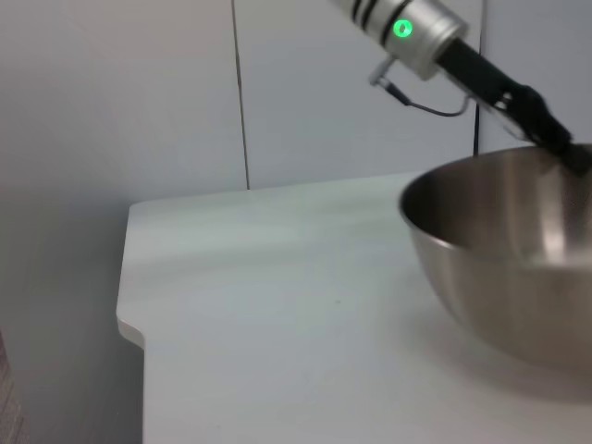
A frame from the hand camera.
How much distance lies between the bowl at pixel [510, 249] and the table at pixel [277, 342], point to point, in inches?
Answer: 10.3 inches
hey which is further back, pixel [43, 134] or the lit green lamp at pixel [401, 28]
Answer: pixel [43, 134]
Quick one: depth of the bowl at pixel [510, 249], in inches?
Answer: 23.2 inches
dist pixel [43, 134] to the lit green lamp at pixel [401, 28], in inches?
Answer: 22.5 inches
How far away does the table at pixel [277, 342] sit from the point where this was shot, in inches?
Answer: 21.2 inches
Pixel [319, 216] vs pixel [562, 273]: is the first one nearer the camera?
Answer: nope
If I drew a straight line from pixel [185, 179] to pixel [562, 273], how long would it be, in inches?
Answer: 26.3 inches
